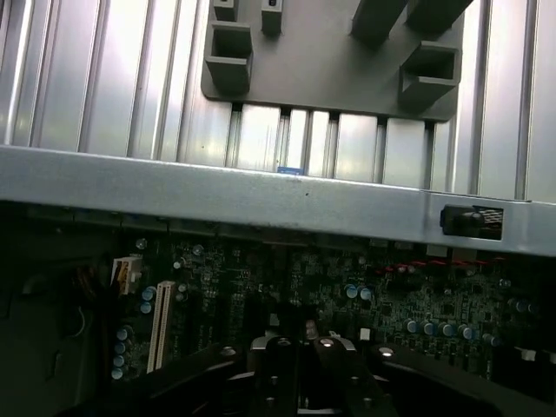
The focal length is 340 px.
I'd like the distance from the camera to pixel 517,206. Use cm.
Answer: Approximately 10.6 centimetres.
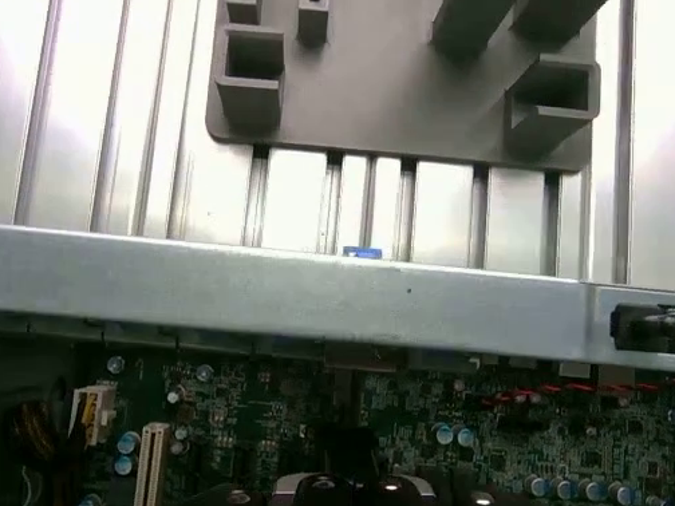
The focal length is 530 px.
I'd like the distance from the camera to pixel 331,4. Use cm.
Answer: Approximately 29.8 centimetres.
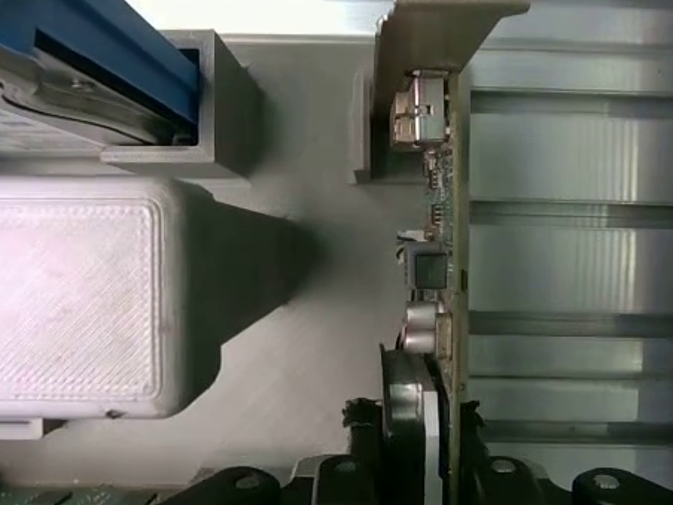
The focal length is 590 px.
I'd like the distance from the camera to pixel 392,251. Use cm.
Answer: Approximately 20.6 centimetres.
